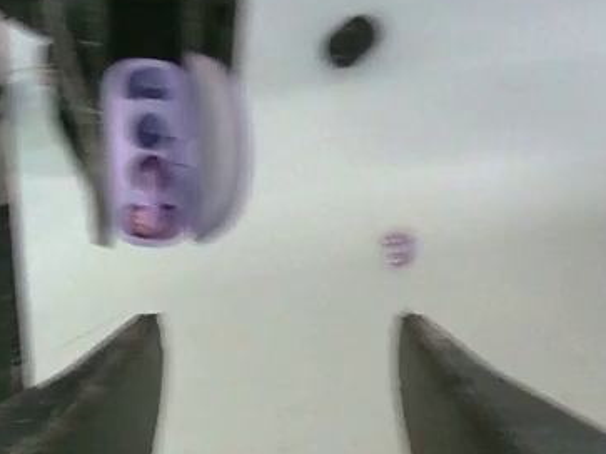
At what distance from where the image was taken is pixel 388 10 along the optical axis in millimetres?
753

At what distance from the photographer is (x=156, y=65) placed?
243mm

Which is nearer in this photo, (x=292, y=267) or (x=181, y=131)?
(x=181, y=131)

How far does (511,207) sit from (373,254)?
0.473ft

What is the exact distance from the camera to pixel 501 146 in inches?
27.70

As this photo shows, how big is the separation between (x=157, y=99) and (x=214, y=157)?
0.037 m

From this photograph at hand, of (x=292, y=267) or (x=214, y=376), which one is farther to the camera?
(x=292, y=267)

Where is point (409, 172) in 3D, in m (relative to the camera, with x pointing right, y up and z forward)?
(0.099, 0.051, 0.679)

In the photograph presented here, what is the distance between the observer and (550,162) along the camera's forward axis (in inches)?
27.63

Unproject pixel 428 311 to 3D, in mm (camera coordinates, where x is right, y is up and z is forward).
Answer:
(108, -73, 625)

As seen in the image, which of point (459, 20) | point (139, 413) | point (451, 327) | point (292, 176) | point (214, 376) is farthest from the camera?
point (459, 20)

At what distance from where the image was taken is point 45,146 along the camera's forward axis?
2.121 feet

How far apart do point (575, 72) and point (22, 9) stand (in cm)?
57.2

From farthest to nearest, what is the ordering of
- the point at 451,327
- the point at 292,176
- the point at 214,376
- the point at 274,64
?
the point at 274,64
the point at 292,176
the point at 451,327
the point at 214,376

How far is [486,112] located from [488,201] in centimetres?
9.8

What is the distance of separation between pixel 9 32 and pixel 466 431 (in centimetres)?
70.3

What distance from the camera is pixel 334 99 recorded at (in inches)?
27.65

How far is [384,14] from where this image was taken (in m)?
0.752

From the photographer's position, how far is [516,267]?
25.67 inches

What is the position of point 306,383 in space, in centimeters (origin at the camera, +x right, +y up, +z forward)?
(0.2, -12.8, 58.7)

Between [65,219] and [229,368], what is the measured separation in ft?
0.636

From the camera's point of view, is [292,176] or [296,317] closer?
[296,317]

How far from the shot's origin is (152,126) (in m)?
0.244
